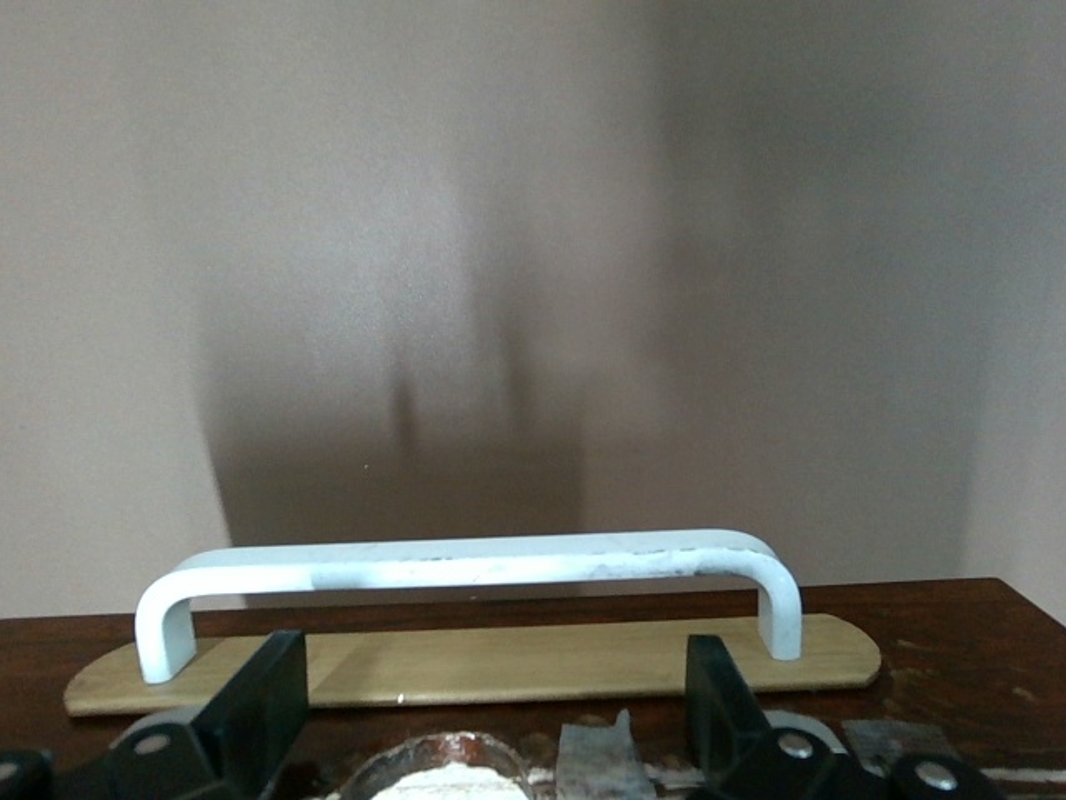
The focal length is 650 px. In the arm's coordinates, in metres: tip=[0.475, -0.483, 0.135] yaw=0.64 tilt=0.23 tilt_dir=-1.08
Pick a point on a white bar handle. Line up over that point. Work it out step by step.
White bar handle: pixel (650, 554)
Going straight down, the gripper lands at: (497, 651)
Error right in the picture ~ 0.038 m
Error up in the picture ~ 0.028 m
Picture right, in the arm's axes = (cos(yaw), sin(yaw)) = (cos(0.64), sin(0.64)) = (0.802, 0.597)
Picture up, in the arm's axes = (-sin(yaw), cos(yaw)) = (-0.597, 0.802)
Move = error right * picture right + error up * picture up = 0.038 * (0.802, 0.597) + 0.028 * (-0.597, 0.802) = (0.014, 0.045) m
Goal = tip + move = (0.475, -0.483) + (0.014, 0.045) = (0.489, -0.438) m
Distance to move = sqrt(0.014**2 + 0.045**2) = 0.047 m
Lined up before moving (within 0.02 m)? 0.047 >= 0.02, so no
